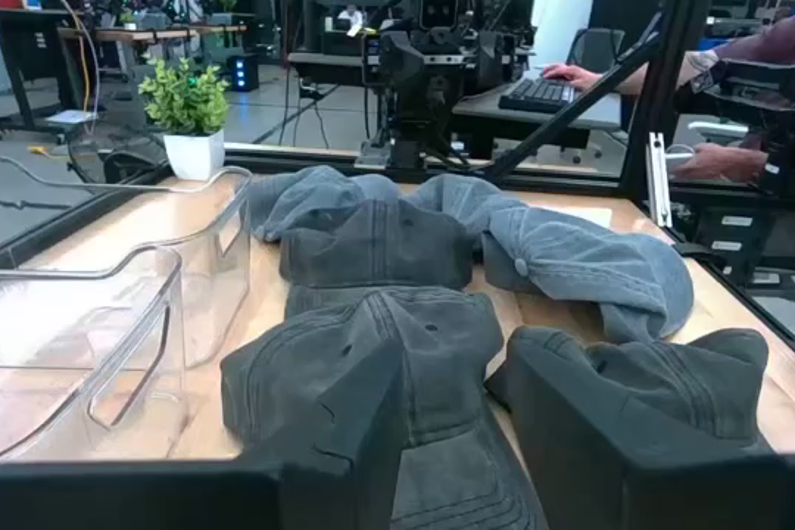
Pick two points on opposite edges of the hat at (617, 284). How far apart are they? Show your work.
Physical size ≈ 20.7 cm
Opposite edges: (483, 250), (692, 304)
Apparent size = √((692 - 483)² + (304 - 250)²) = 216 px
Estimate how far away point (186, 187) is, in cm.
69.9
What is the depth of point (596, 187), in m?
0.767
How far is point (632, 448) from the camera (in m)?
0.059
